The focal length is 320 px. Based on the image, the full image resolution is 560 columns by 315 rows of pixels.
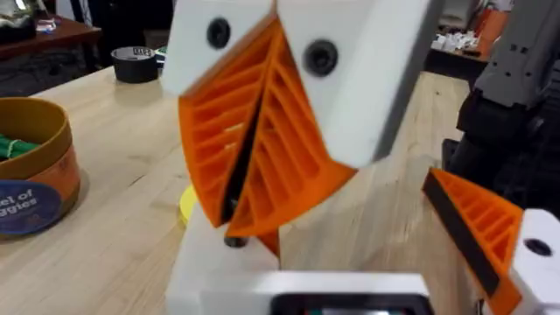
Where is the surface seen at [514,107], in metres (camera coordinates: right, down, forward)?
(0.271, -0.061, 0.363)

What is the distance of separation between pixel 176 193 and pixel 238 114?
29.4 centimetres

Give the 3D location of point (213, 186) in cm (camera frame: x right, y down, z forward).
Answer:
(-2.9, 1.2, 14.7)

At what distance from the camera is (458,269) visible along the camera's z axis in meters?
0.354

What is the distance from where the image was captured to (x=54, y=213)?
1.098 feet

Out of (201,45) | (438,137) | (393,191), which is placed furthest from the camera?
(438,137)

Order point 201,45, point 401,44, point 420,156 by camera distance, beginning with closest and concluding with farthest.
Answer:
point 401,44, point 201,45, point 420,156

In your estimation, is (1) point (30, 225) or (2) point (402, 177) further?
(2) point (402, 177)

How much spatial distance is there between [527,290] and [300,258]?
23.6 centimetres

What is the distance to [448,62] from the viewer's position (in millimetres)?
1691

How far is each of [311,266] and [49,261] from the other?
0.259 m

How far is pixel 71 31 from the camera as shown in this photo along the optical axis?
1.196 metres

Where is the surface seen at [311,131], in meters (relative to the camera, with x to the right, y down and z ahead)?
(0.013, -0.011, 0.119)

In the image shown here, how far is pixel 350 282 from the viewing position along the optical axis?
8.5cm

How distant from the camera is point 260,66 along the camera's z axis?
127mm

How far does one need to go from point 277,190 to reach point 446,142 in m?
0.523

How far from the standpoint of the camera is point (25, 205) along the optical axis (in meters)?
0.304

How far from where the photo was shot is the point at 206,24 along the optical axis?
0.418ft

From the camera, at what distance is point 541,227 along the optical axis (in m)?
0.150

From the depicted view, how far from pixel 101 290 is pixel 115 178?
0.165 m

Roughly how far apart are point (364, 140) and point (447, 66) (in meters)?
1.889

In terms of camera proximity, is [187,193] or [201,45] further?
[187,193]
